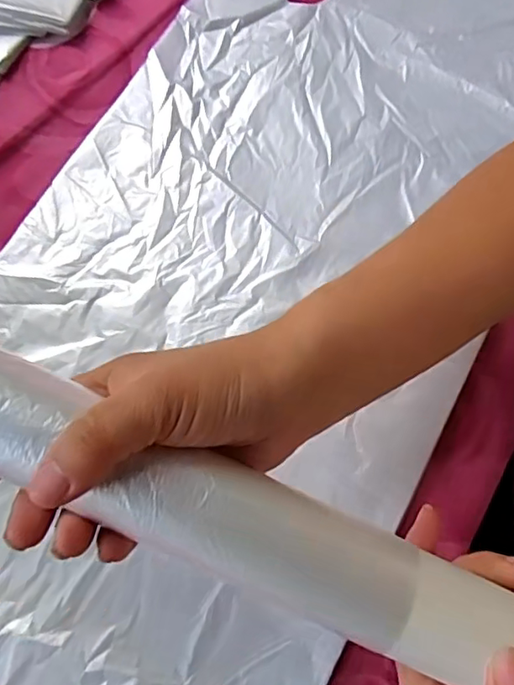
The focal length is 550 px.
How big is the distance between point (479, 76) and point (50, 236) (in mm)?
319

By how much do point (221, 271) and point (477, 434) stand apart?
0.625 feet

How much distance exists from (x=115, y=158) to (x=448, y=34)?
260 mm

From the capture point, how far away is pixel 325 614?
208 millimetres

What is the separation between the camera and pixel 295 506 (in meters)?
0.215

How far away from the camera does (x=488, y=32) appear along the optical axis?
14.96 inches

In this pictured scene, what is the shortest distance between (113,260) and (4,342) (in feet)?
0.273

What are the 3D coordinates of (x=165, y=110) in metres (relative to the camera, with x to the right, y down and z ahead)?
(-0.063, -0.170, 0.393)

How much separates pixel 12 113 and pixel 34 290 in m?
0.143

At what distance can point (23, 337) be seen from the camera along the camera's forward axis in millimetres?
363

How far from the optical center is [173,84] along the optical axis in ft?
1.291

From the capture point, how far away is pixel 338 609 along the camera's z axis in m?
0.207

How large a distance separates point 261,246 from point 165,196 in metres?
0.076

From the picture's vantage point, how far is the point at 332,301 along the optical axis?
22.9cm

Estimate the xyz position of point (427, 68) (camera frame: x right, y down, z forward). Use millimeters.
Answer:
(127, -203, 378)

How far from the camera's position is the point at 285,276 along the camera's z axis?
355 mm

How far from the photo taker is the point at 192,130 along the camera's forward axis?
388 millimetres

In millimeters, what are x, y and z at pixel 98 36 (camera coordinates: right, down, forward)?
(-118, -238, 420)
